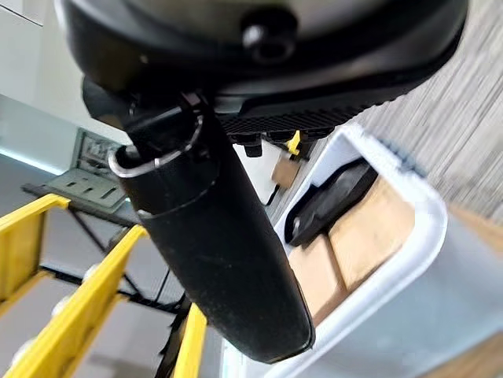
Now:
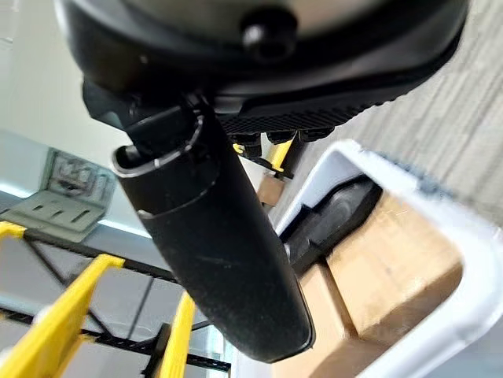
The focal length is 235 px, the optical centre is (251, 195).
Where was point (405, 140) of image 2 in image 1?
[418, 123]
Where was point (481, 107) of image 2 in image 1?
[492, 91]
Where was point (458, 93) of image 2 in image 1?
[473, 76]
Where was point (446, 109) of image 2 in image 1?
[460, 92]
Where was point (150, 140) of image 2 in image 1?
on the gripper
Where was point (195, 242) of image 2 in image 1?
on the gripper
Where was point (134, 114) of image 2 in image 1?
on the gripper
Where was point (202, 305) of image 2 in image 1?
on the gripper
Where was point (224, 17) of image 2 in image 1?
on the gripper
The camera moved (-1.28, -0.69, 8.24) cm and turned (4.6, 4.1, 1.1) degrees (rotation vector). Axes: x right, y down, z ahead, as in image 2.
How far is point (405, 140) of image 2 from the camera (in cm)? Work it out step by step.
Same point in image 1: (418, 123)
Lens distortion: small
Corrected for the turn = (418, 123) rotated by (-4.6, -4.1, -1.1) degrees = (390, 143)
Parallax in x = 390 − 405 = -15 px
Pixels from centre = 390 − 251 = 139 px
Depth = (focal length × move right − pixels from centre × move ahead) ÷ parallax = (235 × (-1.28) − 139 × 8.24) ÷ (-15) = (-300.8 − 1145.36) ÷ (-15) = -1446.16 ÷ (-15) = 96.4 cm
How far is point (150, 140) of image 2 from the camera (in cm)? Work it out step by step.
Same point in image 1: it moves with the camera, so can't triangulate
Depth ≈ 6.2 cm
